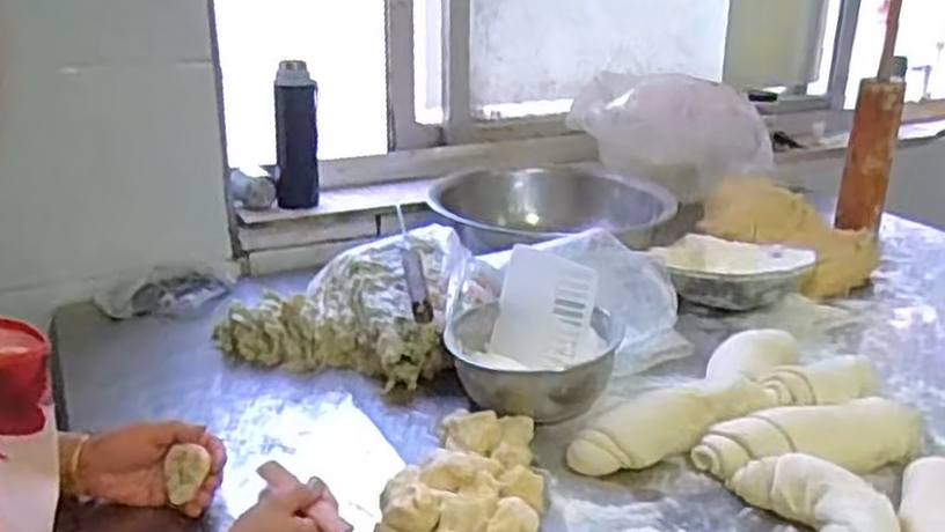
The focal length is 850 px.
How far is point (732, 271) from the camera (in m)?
1.149
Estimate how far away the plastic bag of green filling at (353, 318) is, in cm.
107.7
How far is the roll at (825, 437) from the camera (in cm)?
81.8
